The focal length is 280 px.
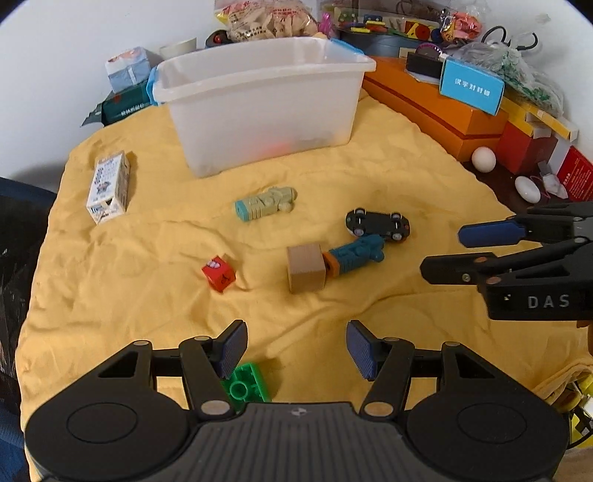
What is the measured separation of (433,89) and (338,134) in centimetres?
19.5

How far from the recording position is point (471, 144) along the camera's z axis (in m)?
0.35

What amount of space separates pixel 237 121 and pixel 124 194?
18.4cm

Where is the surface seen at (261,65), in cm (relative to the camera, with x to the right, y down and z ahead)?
(-5.7, -32.2, 36.3)

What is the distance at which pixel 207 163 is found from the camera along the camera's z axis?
0.33 meters

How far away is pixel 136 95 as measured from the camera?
45.2cm

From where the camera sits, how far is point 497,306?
0.10m

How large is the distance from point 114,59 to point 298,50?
41.8 cm

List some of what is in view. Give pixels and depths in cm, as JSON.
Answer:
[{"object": "green brick", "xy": [245, 386], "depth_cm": 16.7}, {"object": "yellow cloth", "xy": [156, 297], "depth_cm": 22.6}]

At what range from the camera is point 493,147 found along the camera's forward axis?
37.7 centimetres

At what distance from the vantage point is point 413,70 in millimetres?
381

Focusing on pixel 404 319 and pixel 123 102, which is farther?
pixel 123 102

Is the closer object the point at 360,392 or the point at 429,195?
the point at 360,392

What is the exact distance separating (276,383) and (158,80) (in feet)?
1.12

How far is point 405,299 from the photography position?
0.22m

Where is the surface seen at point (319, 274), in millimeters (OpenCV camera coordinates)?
(18, 9, 222)

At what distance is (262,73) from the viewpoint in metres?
0.24

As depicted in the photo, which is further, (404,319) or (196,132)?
(196,132)
